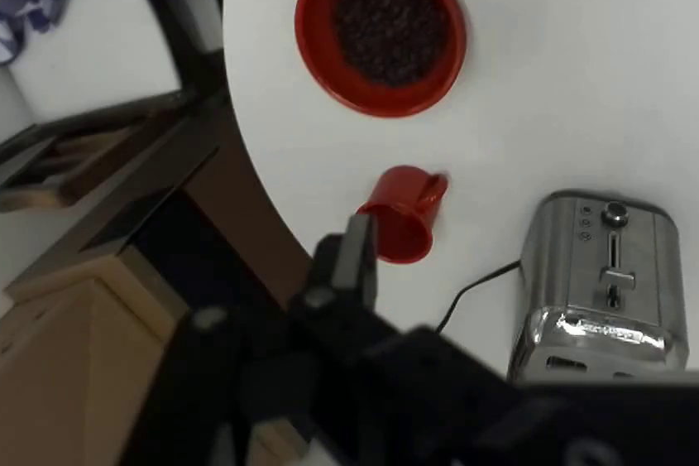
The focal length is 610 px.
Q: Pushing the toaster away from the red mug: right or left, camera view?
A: right
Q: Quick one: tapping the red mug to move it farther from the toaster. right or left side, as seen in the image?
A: right
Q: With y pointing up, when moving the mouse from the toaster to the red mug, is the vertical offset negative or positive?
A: positive
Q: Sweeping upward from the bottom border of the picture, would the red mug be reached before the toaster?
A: no
